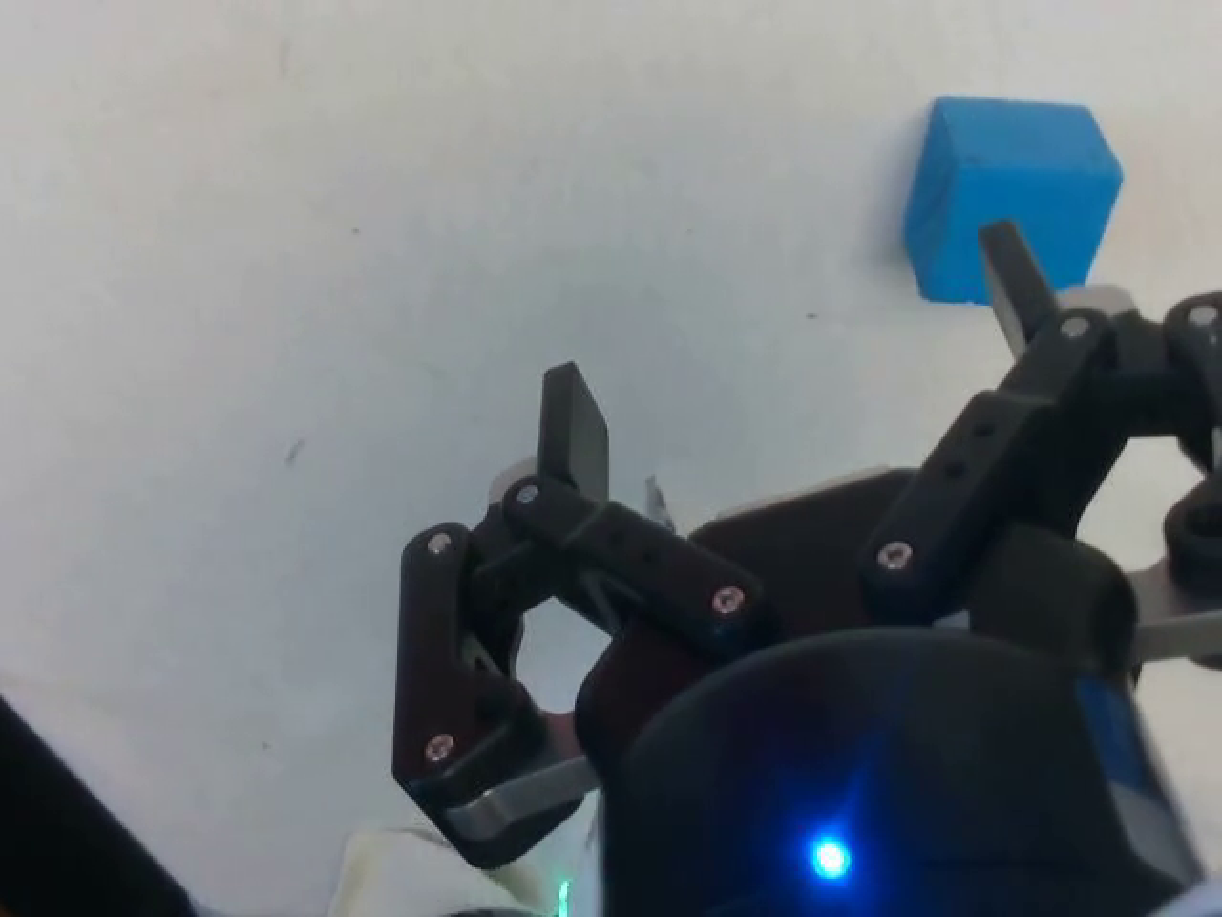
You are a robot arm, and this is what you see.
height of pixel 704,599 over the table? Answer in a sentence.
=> Relative to the table, the height of pixel 704,599 is 10.8 in.
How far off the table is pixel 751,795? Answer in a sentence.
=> Measured up from the table, pixel 751,795 is at 12.1 in.
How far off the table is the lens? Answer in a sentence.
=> The camera is 14.7 in above the table.
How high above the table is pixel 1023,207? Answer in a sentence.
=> Relative to the table, the height of pixel 1023,207 is 2.1 in.
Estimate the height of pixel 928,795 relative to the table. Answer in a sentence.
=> Measured up from the table, pixel 928,795 is at 12.2 in.
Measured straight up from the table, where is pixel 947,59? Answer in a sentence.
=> Relative to the table, the height of pixel 947,59 is 0.0 in.
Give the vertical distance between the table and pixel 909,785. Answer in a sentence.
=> Pixel 909,785 is 12.2 in above the table.
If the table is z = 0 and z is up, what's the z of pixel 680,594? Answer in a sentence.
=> Relative to the table, the height of pixel 680,594 is 10.8 in.
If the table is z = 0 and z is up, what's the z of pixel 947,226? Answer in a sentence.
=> Measured up from the table, pixel 947,226 is at 2.1 in.
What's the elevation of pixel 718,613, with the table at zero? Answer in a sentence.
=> Measured up from the table, pixel 718,613 is at 11.0 in.
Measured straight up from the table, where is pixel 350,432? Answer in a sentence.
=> Pixel 350,432 is 0.0 in above the table.
